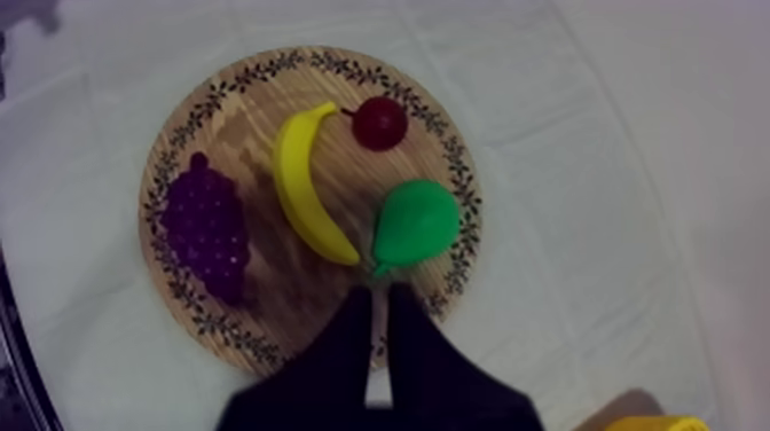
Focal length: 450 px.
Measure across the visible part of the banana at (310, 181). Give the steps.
True span ~ 12.5 cm
Opposite edges: (300, 111), (322, 256)
Span in pixels = sqrt((322 - 300)**2 + (256 - 111)**2) = 147 px
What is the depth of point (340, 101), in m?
0.402
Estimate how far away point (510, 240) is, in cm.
41.8
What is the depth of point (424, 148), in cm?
40.8
